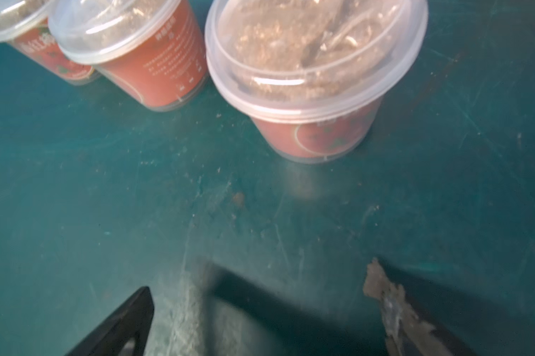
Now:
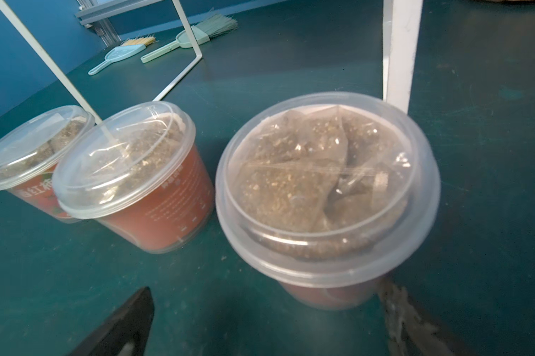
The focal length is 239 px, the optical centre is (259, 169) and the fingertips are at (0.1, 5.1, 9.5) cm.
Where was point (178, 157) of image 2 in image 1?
[168, 6]
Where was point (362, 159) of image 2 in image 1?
[354, 15]
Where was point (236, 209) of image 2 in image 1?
[222, 57]
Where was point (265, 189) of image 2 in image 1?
[254, 41]
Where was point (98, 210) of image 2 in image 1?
[97, 55]
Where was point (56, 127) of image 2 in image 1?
out of view
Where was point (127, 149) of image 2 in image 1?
out of view
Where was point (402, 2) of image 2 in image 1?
out of view
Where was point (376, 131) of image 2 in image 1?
out of view
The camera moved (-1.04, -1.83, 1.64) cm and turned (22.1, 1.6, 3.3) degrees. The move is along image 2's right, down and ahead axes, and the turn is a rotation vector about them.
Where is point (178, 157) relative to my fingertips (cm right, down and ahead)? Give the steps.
Same point in image 1: (168, 6)
Lens distortion: small, but non-square pixels can throw off triangulation
Depth by eye ~ 12.8 cm
Right of the camera = (x - centre x) * depth / focal length = (178 - 259) * 12.8 / 239 = -4.3 cm
Down from the camera = (y - centre y) * depth / focal length = (157 - 169) * 12.8 / 239 = -0.6 cm
From the fingertips = (right, down, depth) - fingertips = (-4.3, -0.6, 12.8) - (0.1, 5.1, 9.5) = (-4.4, -5.7, 3.3) cm
If I closed now, would that point be between the fingertips? no
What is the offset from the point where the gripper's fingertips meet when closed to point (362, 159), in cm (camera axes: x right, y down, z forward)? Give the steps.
Same point in image 1: (354, 15)
Lens distortion: small, but non-square pixels can throw off triangulation
Depth by eye ~ 9.3 cm
Right of the camera = (x - centre x) * depth / focal length = (362 - 259) * 9.3 / 239 = 4.0 cm
Down from the camera = (y - centre y) * depth / focal length = (159 - 169) * 9.3 / 239 = -0.4 cm
From the fingertips = (right, down, depth) - fingertips = (4.0, -0.4, 9.3) - (0.1, 5.1, 9.5) = (3.9, -5.5, -0.2) cm
If I closed now, would that point be between the fingertips? no
